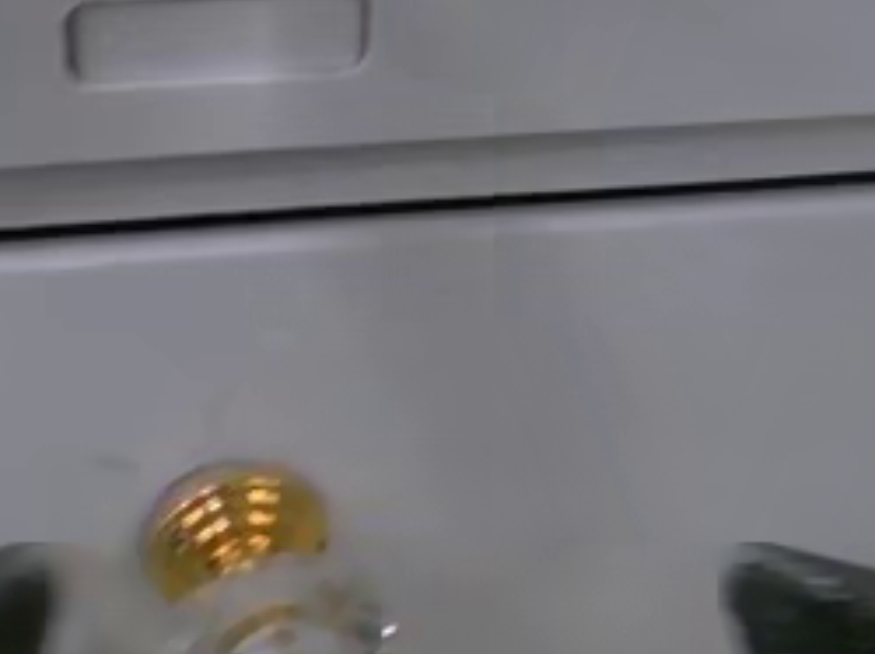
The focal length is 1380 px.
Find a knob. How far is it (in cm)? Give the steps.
Position in the image: (281, 634)
Edge pixels: (172, 625), (372, 592)
Span in the image = sqrt((372 - 172)**2 + (625 - 592)**2) = 203 px
Physical span ~ 1.6 cm
Distance = focal length * physical span / span in the image = 1380 * 1.6 / 203 = 10.9 cm
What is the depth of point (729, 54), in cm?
9.5
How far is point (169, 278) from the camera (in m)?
0.095
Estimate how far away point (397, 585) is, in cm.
11.2
